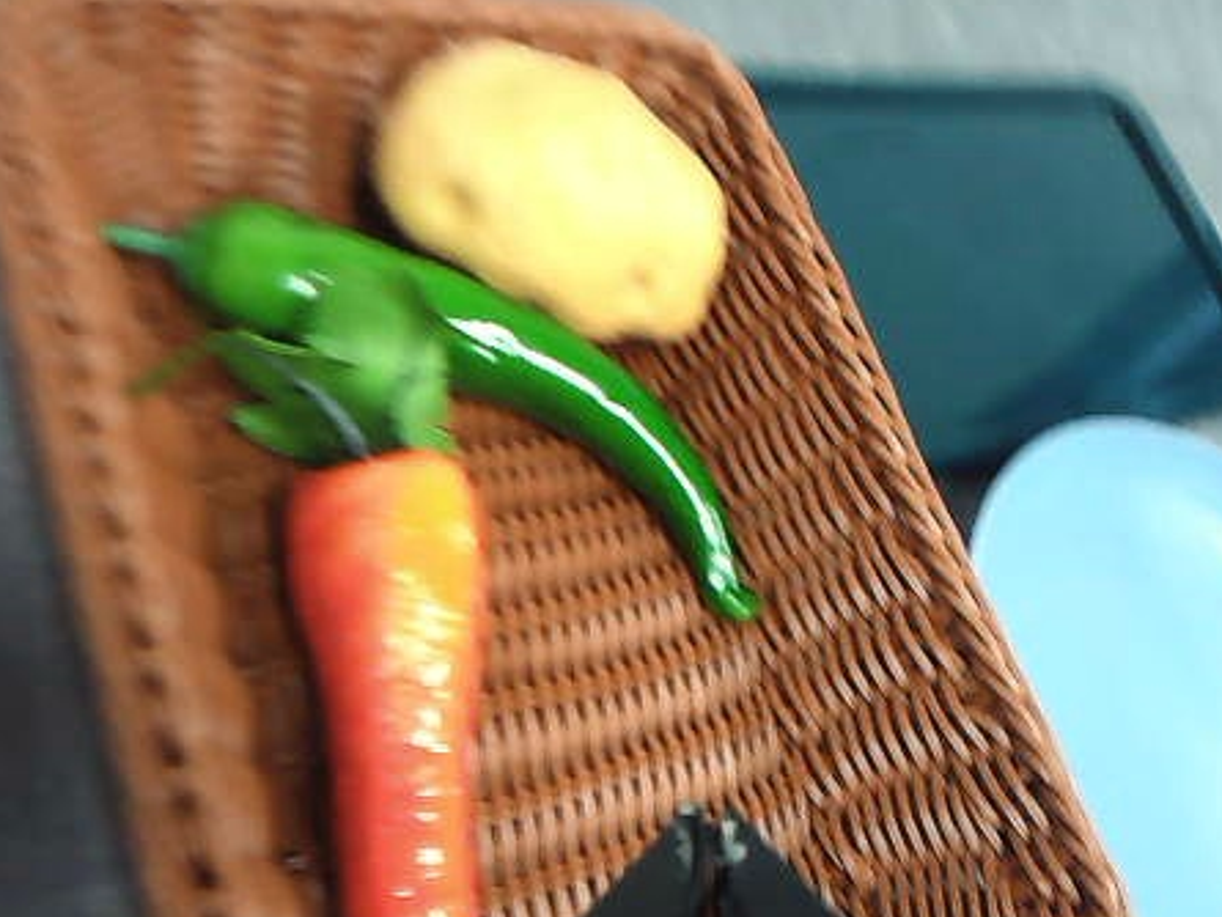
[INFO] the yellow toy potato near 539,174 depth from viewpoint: 29.4 centimetres
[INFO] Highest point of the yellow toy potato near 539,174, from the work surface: 7.4 centimetres
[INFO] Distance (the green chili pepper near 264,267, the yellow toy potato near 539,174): 6.7 centimetres
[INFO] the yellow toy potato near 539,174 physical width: 6.0 centimetres
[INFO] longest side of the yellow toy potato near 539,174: 8.9 centimetres
